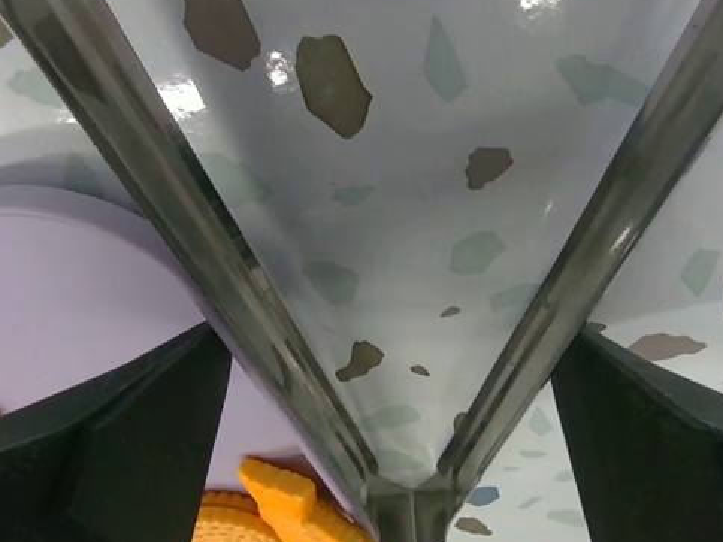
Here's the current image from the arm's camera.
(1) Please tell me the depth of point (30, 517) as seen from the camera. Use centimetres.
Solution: 7.0 cm.
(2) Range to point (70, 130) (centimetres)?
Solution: 11.9 cm.
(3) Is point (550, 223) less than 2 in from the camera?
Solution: Nope.
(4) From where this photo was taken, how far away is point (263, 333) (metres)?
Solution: 0.140 m.
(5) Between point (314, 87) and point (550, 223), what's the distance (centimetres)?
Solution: 5.8 cm.
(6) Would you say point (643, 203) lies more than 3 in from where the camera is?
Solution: Yep.
